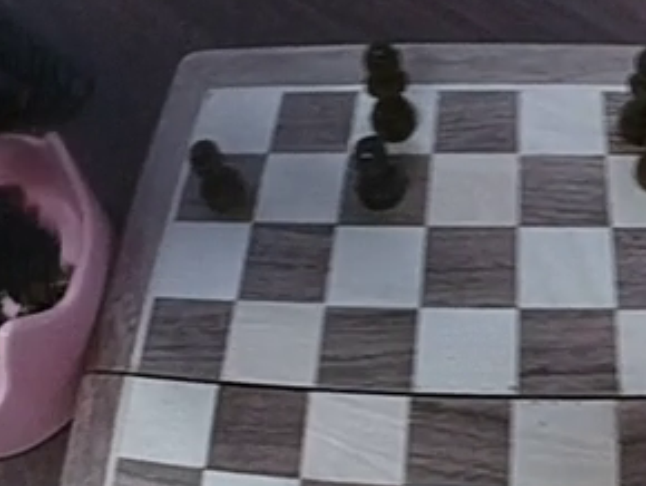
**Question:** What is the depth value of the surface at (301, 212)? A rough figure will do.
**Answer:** Roughly 26 centimetres

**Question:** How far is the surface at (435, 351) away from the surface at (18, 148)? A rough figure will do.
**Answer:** Roughly 19 centimetres

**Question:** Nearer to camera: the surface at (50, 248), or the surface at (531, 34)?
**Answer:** The surface at (50, 248)

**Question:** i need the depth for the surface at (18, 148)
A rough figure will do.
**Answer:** Roughly 30 centimetres

